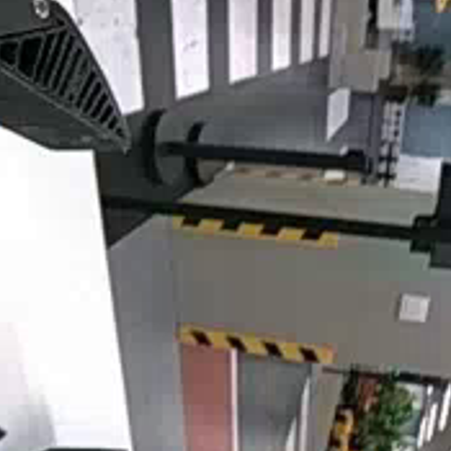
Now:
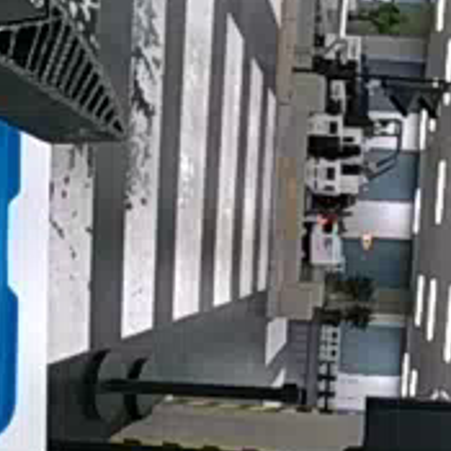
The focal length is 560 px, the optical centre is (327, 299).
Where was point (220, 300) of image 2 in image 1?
[279, 63]
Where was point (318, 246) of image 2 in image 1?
[386, 7]
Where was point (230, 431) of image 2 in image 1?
[294, 199]
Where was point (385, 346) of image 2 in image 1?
[450, 128]
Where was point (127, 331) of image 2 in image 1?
[182, 91]
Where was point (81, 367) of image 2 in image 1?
[136, 127]
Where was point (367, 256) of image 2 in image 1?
[440, 21]
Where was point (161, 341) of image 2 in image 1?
[218, 105]
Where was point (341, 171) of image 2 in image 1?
out of view
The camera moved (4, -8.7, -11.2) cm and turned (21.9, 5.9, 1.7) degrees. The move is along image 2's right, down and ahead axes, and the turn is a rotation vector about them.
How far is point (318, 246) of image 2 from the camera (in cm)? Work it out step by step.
In image 1: (386, 7)
Lens distortion: small
Corrected for the turn = (386, 7) rotated by (-21.9, -5.9, -1.7) degrees = (319, 244)
Shift in y = 244 - 246 = -2 px, too small to triangulate
Depth ~ 965.4 cm
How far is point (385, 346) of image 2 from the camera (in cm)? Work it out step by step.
In image 1: (450, 128)
Lens distortion: small
Corrected for the turn = (450, 128) rotated by (-21.9, -5.9, -1.7) degrees = (385, 346)
Shift in x = 385 - 385 = 0 px, too small to triangulate
Depth ~ 1393.8 cm
